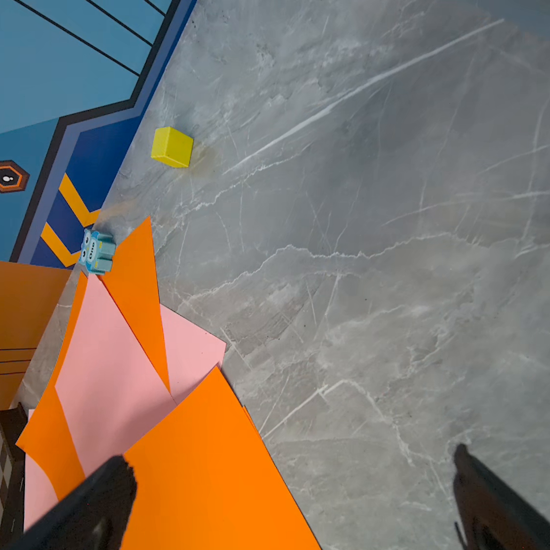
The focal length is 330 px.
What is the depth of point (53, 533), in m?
0.067
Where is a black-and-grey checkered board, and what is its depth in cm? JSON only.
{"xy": [0, 499], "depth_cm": 55.4}
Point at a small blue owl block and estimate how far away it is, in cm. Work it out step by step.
Pixel: (97, 249)
Endpoints: (94, 273), (101, 233)
Size in the image = sqrt((101 - 94)^2 + (273 - 233)^2) = 41 px
True size: about 5.3 cm
Distance = focal length * true size / size in the image = 330 * 5.3 / 41 = 42.7 cm
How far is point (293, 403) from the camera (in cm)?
24.9
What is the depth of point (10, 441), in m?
0.561
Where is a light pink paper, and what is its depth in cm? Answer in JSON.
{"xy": [114, 395], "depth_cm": 42.0}
